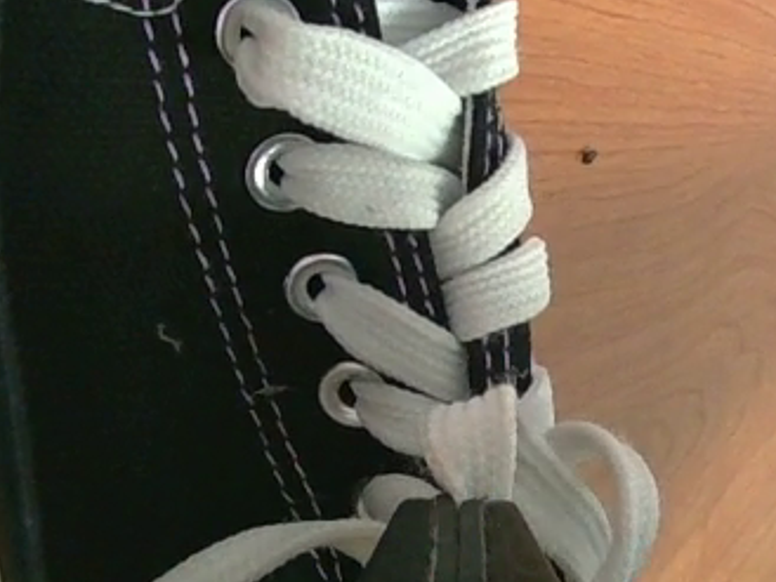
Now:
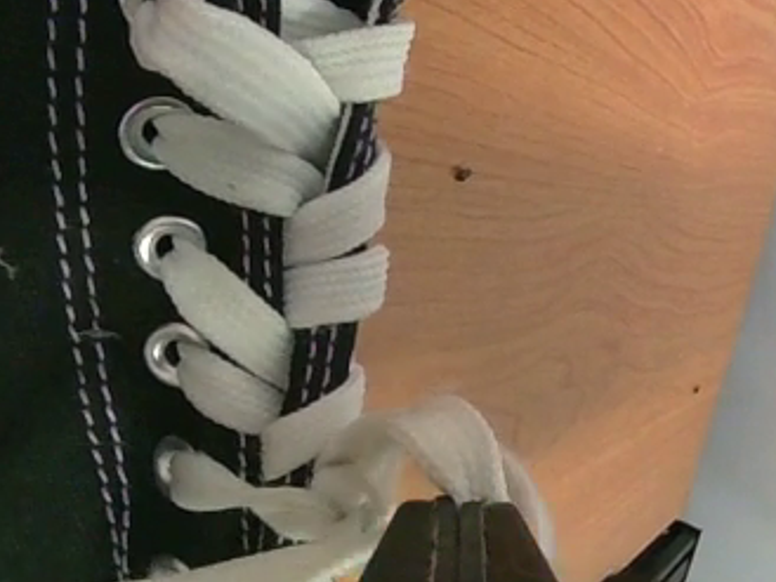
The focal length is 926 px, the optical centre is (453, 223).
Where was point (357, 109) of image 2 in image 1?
[478, 100]
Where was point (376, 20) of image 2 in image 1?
[476, 3]
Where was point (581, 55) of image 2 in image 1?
[676, 7]
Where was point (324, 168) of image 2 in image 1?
[458, 169]
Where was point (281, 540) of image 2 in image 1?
hidden
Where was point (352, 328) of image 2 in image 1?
[525, 330]
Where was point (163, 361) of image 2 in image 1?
[340, 404]
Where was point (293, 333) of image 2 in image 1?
[465, 347]
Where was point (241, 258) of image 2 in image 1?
[395, 281]
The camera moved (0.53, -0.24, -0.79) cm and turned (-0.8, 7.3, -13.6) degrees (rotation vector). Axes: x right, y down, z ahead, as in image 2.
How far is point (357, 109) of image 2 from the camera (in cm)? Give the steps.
In image 1: (478, 100)
Lens distortion: small
Corrected for the turn = (478, 100) rotated by (0.8, -7.3, 13.6) degrees = (391, 82)
Disparity in x = 391 - 357 = 34 px
Pixels from centre = 391 - 453 = -62 px
Depth = (focal length * move right - pixels from centre * move ahead) / disparity = (926 * 0.53 - (-62) * (-0.79)) / 34 = (490.78 - 48.98) / 34 = 441.8 / 34 = 13.0 cm
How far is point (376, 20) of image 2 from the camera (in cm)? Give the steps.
In image 1: (476, 3)
Lens distortion: small
Corrected for the turn = (476, 3) rotated by (0.8, -7.3, 13.6) degrees = (412, -13)
Disparity in x = 412 - 376 = 36 px
Pixels from centre = 412 - 453 = -41 px
Depth = (focal length * move right - pixels from centre * move ahead) / disparity = (926 * 0.53 - (-41) * (-0.79)) / 36 = (490.78 - 32.39) / 36 = 458.39 / 36 = 12.7 cm
